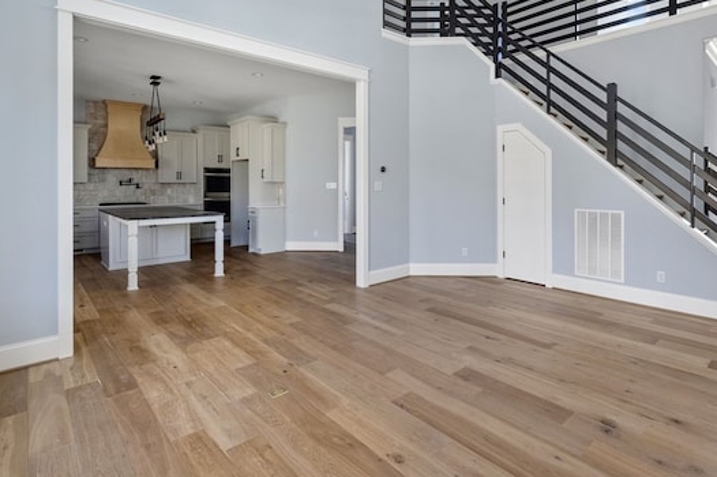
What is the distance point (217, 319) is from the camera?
12.2 ft

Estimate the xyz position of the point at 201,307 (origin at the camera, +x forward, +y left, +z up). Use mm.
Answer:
(4137, 1562, -688)

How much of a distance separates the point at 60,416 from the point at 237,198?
22.8 feet

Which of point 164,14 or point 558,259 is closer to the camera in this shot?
point 164,14

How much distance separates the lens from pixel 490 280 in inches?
198

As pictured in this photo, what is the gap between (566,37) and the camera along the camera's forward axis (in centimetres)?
517

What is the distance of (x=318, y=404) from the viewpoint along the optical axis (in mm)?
2220

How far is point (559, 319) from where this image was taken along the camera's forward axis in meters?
3.50

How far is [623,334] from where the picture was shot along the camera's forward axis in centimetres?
311

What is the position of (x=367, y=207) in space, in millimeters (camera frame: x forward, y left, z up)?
(4904, -121, 376)

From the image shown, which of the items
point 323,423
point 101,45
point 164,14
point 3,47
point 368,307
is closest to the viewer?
point 323,423

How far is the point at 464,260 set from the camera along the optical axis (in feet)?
17.4

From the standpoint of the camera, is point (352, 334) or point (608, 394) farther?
point (352, 334)

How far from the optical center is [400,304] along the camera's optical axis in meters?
4.11

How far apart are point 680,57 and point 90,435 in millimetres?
5968

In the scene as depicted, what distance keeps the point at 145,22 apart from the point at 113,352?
98.2 inches

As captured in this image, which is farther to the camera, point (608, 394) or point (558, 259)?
point (558, 259)

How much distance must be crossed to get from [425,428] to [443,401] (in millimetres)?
287

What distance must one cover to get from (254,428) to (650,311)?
3.70m

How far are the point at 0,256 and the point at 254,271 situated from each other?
329 cm

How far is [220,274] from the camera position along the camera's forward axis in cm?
560

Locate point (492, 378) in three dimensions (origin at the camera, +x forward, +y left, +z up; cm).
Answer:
(246, -84, -87)

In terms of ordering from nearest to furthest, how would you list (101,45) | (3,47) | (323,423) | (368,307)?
(323,423), (3,47), (368,307), (101,45)
